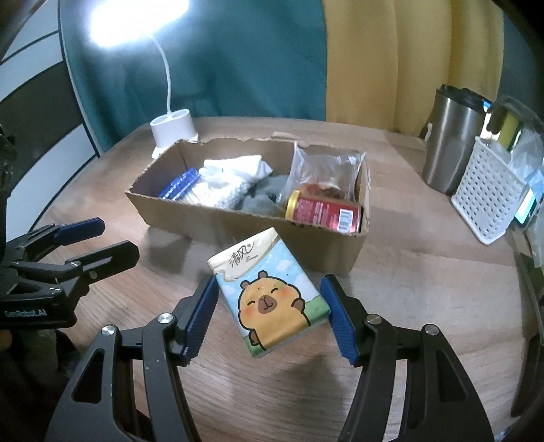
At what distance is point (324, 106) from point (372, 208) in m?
0.306

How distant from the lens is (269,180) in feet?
0.770

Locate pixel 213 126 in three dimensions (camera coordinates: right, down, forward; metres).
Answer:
(-0.140, -0.240, 0.470)

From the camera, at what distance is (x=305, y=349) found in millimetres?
147

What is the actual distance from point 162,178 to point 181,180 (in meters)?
0.046

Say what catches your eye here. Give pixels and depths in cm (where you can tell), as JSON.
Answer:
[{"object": "yellow lid", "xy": [292, 205], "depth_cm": 17.1}, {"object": "steel tumbler", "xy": [452, 142]}, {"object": "white perforated basket", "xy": [489, 196]}, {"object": "clear bag", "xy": [323, 169]}, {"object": "open cardboard box", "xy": [211, 221], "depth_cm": 18.0}]

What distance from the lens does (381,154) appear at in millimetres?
330

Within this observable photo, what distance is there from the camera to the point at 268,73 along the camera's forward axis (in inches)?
15.10

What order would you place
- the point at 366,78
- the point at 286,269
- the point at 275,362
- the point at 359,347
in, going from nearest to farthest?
1. the point at 359,347
2. the point at 286,269
3. the point at 275,362
4. the point at 366,78

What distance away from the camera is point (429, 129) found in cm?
34.4

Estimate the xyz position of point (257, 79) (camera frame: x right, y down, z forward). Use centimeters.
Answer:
(-2.7, -33.1, 40.0)

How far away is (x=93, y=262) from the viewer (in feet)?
0.295

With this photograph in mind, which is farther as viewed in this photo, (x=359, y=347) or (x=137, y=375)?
(x=137, y=375)

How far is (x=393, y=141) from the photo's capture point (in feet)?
1.206

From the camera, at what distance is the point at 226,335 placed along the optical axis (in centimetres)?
16.0

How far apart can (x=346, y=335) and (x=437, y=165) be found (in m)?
0.305

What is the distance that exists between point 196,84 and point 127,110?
0.304 metres

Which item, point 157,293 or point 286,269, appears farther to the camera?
point 157,293
